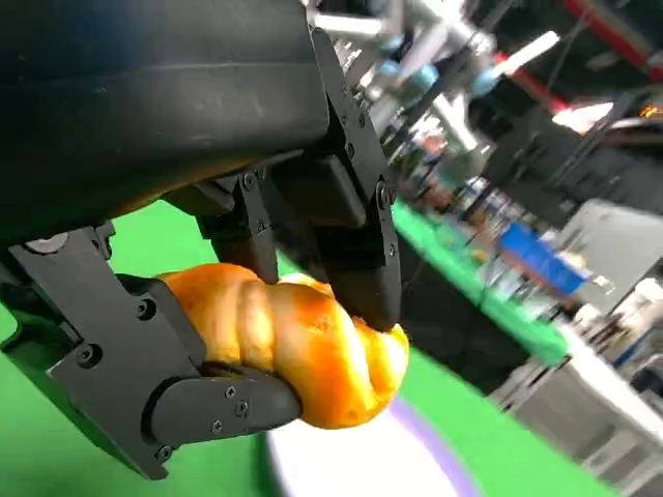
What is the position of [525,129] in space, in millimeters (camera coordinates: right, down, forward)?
(1102, -705, 2369)

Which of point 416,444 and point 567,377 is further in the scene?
point 567,377

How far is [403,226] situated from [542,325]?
44.8 centimetres

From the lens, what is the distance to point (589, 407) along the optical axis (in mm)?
1157

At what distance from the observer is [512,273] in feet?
3.430

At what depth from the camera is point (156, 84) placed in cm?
6.0

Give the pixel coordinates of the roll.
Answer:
(301, 347)

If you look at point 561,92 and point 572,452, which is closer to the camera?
point 572,452

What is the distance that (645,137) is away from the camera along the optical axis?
4894mm

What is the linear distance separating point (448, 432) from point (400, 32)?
65.78 inches

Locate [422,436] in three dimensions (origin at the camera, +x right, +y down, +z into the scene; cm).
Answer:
(7.5, 16.5, 35.8)

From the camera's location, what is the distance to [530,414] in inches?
46.72

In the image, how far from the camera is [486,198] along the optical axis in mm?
2442

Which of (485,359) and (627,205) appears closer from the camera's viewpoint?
(485,359)

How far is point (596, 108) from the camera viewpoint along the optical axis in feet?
16.324

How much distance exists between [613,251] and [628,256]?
0.225 feet

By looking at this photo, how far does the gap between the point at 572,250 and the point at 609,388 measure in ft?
1.719

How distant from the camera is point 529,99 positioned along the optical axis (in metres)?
5.077
